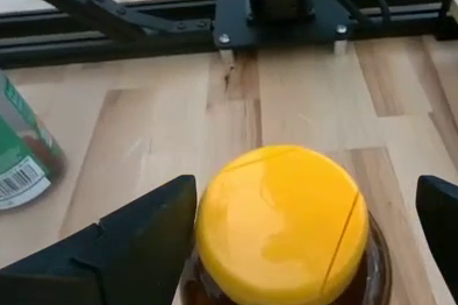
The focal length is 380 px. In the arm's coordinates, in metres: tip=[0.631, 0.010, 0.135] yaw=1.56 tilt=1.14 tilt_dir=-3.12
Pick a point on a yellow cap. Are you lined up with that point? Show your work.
Yellow cap: pixel (280, 226)
Where the gripper would land if lowered vertically: (311, 187)
Gap right in the picture ≈ -0.009 m
Gap up in the picture ≈ -0.015 m
Picture right, in the arm's axes = (cos(yaw), sin(yaw)) = (cos(1.56), sin(1.56)) = (0.011, 1.000)
Picture up, in the arm's axes = (-sin(yaw), cos(yaw)) = (-1.000, 0.011)
Move = gap right · picture right + gap up · picture up = -0.009 · (0.011, 1.000) + (-0.015) · (-1.000, 0.011) = (0.015, -0.009) m
Target = tip + move = (0.631, 0.010) + (0.015, -0.009) = (0.646, 0.001) m
Length of the move = √(0.015² + (-0.009)²) = 0.017 m
Lined up (within 0.02 m)? 0.017 < 0.02, so yes
